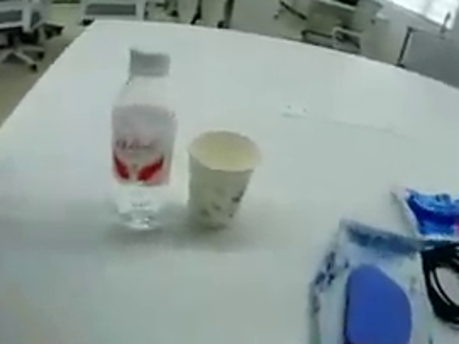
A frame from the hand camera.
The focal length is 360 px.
Which way does the paper cup have to go in the picture to reach the large blue-and-white packet @ (363, 316)? Up or down?

down

Which side of the image would the small blue packet @ (436, 212) move toward on its way to the large blue-and-white packet @ (363, 316), the left or the right?

left

Relative to the large blue-and-white packet @ (363, 316), is the paper cup on the left or the right in the image?

left

Is the paper cup narrow enough for a parallel gripper with a 10 cm stroke?

yes

